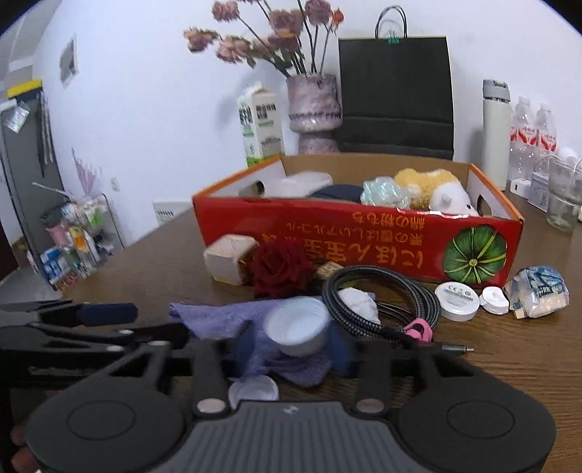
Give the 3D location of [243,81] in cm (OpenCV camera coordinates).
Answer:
(-15.4, -56.7, 69.8)

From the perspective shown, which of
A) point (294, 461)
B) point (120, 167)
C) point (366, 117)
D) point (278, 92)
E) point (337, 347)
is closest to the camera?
point (294, 461)

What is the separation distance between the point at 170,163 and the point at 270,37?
759mm

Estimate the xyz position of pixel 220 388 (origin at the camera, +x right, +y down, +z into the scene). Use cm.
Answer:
(-1.9, 3.3, 6.3)

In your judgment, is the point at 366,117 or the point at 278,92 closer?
the point at 366,117

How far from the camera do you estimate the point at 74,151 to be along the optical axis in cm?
135.9

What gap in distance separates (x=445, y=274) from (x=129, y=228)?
1.68 m

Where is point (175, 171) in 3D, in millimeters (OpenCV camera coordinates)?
(-495, -387, 1022)

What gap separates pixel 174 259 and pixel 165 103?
2.959 feet

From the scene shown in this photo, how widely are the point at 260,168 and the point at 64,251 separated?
206.4cm

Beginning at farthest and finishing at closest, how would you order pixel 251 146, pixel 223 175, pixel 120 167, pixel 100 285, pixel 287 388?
1. pixel 120 167
2. pixel 223 175
3. pixel 251 146
4. pixel 100 285
5. pixel 287 388

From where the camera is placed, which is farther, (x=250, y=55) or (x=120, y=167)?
(x=120, y=167)

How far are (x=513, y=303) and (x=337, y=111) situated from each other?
56.4 centimetres

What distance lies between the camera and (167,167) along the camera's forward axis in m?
1.03

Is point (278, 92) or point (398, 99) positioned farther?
point (278, 92)

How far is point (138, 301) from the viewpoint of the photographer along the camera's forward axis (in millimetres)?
250

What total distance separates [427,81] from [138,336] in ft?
2.04

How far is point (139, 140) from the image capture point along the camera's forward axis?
1018mm

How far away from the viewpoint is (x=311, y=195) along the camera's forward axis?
14.38 inches

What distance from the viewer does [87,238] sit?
4.328 ft

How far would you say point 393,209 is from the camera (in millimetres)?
199

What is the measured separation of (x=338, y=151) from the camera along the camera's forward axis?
0.63m

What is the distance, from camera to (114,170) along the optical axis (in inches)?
47.85
